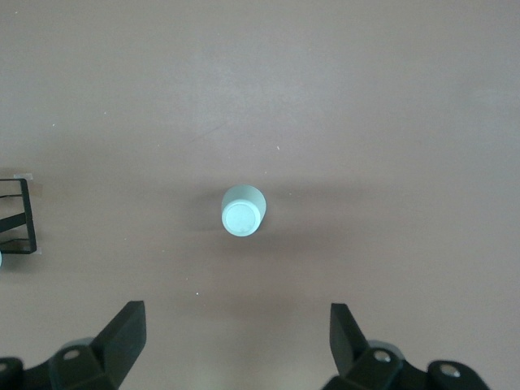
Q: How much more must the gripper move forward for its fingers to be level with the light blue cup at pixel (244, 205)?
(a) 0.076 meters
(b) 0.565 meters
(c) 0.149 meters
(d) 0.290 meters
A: d
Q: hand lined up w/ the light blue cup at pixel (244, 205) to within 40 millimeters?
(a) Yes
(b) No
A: a
